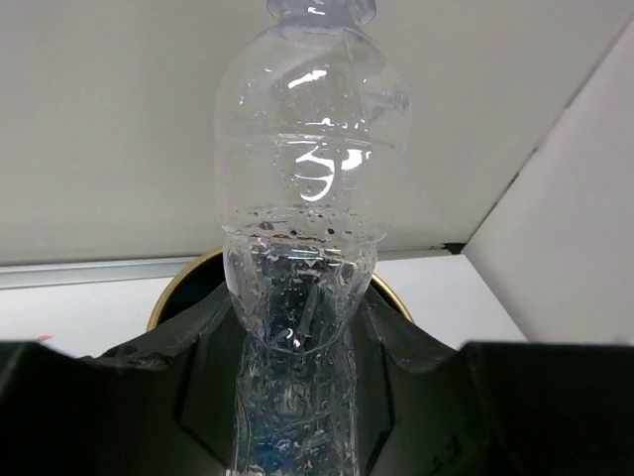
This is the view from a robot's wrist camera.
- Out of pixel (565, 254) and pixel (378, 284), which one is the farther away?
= pixel (565, 254)
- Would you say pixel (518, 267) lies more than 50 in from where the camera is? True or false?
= False
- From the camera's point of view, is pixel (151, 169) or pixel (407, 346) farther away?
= pixel (151, 169)
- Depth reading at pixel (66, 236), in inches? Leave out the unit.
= 22.5
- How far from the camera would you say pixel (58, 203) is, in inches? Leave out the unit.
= 20.8
